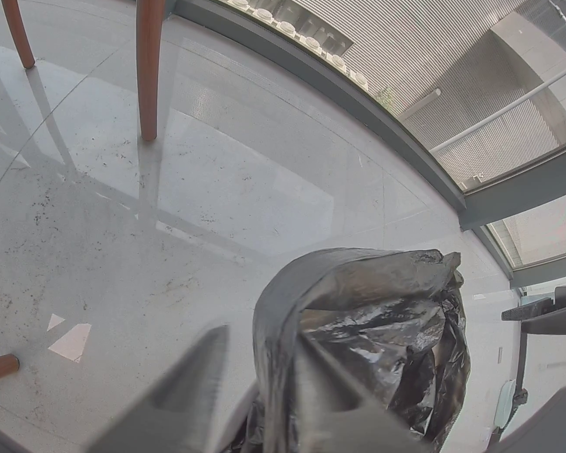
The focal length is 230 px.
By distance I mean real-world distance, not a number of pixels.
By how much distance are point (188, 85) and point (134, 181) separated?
23.0 centimetres

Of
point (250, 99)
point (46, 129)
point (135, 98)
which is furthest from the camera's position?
point (250, 99)

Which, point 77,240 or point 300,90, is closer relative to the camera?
point 77,240

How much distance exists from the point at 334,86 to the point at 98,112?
1.830 feet

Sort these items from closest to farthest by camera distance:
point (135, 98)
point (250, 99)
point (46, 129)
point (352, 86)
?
point (46, 129), point (135, 98), point (250, 99), point (352, 86)

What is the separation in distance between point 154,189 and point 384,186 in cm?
57.9

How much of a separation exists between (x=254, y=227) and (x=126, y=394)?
32.2 centimetres

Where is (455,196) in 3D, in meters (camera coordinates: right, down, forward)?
(0.719, -0.112, 0.826)

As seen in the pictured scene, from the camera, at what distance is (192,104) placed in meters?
0.359

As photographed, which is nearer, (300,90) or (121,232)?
(121,232)

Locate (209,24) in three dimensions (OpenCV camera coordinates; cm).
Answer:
(-16.4, -50.3, 41.6)

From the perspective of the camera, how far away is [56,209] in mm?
212

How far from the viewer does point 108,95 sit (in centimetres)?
27.0

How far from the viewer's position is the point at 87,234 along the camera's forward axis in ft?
0.768

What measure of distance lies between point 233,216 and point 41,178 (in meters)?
0.300

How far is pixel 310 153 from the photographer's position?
49.0 cm

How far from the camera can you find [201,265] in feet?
1.027

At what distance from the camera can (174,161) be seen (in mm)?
318

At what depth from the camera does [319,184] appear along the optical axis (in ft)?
1.583

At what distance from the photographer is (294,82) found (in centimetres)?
53.2

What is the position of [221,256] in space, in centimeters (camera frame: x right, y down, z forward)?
(-9.1, 4.6, 33.2)

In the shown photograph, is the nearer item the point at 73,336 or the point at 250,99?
the point at 73,336

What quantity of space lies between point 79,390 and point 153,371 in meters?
0.112
